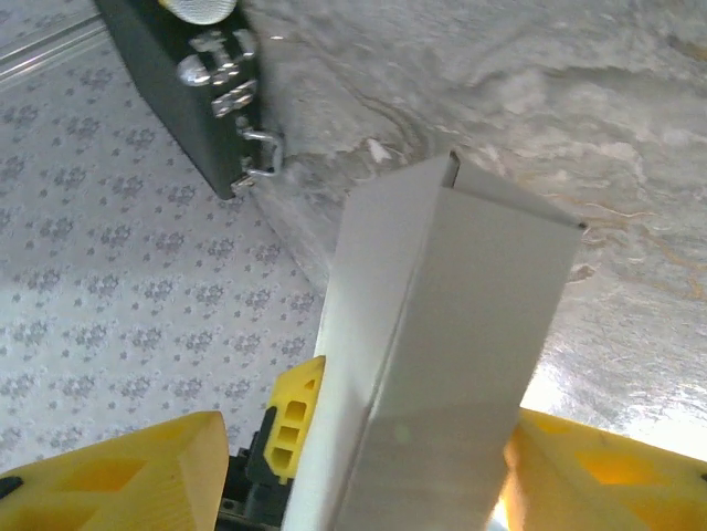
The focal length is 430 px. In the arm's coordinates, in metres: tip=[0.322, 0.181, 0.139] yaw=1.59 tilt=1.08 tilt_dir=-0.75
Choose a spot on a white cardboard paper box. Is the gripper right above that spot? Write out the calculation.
White cardboard paper box: at (453, 260)
Where the gripper would land: (700, 140)
Gap right in the image ≈ -0.008 m
Gap up in the image ≈ 0.037 m (measured in the arm's xy plane; from this camera angle, the point appears below the landing spot)
Image right, in the arm's axes = (cos(yaw), sin(yaw)) = (cos(1.59), sin(1.59)) = (-0.019, 1.000)
Image up, in the arm's axes = (-sin(yaw), cos(yaw)) = (-1.000, -0.019)
Move = gap right * image right + gap up * image up = -0.008 * (-0.019, 1.000) + 0.037 * (-1.000, -0.019) = (-0.037, -0.009) m
Target = tip + move = (0.322, 0.181) + (-0.037, -0.009) = (0.285, 0.172) m
Length of the move = sqrt((-0.037)^2 + (-0.009)^2) = 0.038 m
Lined up (within 0.02 m)? 0.038 >= 0.02, so no
